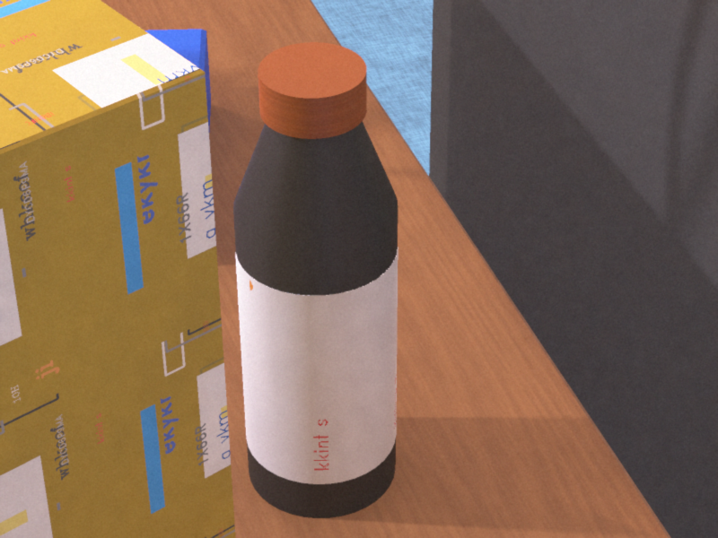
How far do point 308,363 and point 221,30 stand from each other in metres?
0.320

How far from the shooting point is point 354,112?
19.42 inches

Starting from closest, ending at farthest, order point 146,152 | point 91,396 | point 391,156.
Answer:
point 146,152, point 91,396, point 391,156

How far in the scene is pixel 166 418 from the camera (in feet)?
1.403

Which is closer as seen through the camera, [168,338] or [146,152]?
[146,152]

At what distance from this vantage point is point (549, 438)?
0.596m

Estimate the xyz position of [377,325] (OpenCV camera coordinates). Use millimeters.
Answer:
(5, 17, 530)

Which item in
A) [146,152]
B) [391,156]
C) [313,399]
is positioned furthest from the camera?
[391,156]

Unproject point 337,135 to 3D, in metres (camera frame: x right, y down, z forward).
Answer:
(-0.006, -0.037, 0.496)

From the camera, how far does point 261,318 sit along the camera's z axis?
1.727ft

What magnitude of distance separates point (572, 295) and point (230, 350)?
37.3 cm

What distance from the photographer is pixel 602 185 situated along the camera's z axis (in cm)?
90.1

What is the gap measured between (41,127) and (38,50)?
1.23 inches

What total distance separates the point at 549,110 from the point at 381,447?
0.421 meters

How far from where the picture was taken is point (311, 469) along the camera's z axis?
0.555 meters

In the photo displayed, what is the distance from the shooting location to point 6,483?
0.403 metres

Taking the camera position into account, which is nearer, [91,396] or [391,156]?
[91,396]

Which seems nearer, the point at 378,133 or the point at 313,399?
the point at 313,399

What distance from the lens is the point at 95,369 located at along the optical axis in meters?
0.404

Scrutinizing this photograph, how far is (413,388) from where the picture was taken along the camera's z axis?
61.7cm

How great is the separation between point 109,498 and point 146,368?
36 millimetres

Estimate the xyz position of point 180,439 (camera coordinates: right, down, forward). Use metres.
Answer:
(-0.043, 0.041, 0.435)

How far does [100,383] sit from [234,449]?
0.189 meters
